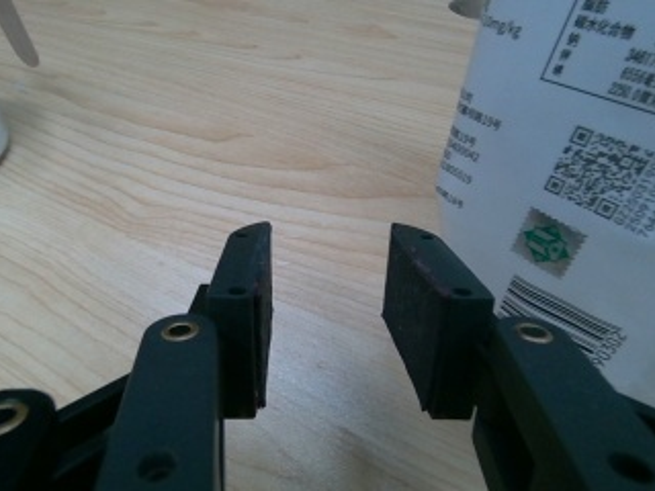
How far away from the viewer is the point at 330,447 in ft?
0.405

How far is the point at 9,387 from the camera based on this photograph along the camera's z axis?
0.413 feet

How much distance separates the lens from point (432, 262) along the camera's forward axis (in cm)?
8.8

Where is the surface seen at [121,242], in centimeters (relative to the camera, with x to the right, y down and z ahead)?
(-8.1, -0.1, 16.9)

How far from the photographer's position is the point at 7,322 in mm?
141

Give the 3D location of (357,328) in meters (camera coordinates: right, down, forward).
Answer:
(0.010, 0.028, 0.151)

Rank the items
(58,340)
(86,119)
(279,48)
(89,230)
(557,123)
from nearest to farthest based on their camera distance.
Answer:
(557,123)
(58,340)
(89,230)
(86,119)
(279,48)

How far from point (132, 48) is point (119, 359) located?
0.238m

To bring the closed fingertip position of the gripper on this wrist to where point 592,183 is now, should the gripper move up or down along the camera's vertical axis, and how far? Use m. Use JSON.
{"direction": "up", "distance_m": 0.021}

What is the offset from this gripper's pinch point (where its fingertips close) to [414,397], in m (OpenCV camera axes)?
(0.026, 0.037, 0.023)

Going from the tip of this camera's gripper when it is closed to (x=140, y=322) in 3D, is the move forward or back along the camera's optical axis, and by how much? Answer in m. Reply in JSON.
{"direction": "forward", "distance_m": 0.033}

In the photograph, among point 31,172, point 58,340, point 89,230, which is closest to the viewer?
point 58,340

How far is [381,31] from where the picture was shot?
12.84 inches

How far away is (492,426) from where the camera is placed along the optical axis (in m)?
0.075

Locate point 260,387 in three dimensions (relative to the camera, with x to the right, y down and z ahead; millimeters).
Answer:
(-13, 26, 82)

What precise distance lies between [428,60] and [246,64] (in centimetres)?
12.0

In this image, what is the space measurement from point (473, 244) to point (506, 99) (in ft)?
0.115

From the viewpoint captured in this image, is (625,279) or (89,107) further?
(89,107)

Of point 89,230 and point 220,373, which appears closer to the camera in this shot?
point 220,373

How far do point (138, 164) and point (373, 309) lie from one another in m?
0.130

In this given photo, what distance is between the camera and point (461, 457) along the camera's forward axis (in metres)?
0.125

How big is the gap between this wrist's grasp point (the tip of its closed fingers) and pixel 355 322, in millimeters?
44

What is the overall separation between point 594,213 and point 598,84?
2.5 cm

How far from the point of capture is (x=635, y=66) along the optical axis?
8.4 centimetres

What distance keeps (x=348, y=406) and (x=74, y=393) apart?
8.2 cm

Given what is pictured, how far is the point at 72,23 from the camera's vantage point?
31.2 centimetres

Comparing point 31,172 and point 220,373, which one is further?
point 31,172
